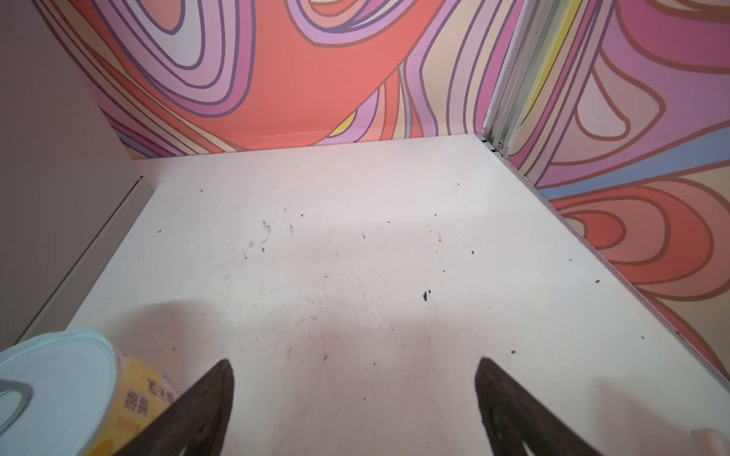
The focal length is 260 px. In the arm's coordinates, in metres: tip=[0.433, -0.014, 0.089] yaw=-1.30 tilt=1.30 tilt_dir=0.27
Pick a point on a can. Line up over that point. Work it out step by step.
Can: pixel (82, 396)
Where the gripper would land: (350, 428)
Offset right in the image ≈ -0.113 m
Offset up in the image ≈ 0.000 m
Image right, in the arm's axes = (cos(yaw), sin(yaw)) = (cos(-1.30), sin(-1.30)) = (0.267, -0.964)
Image up, in the arm's axes = (-sin(yaw), cos(yaw)) = (0.964, 0.267)
Move = offset right * image right + offset up * image up = -0.113 * (0.267, -0.964) + 0.000 * (0.964, 0.267) = (-0.030, 0.109) m
New position = tip + move = (0.433, -0.014) + (-0.030, 0.109) = (0.403, 0.095) m
Distance to move = sqrt((-0.030)^2 + 0.109^2) = 0.113 m
Lined up already (within 0.02 m)? 0.113 >= 0.02, so no
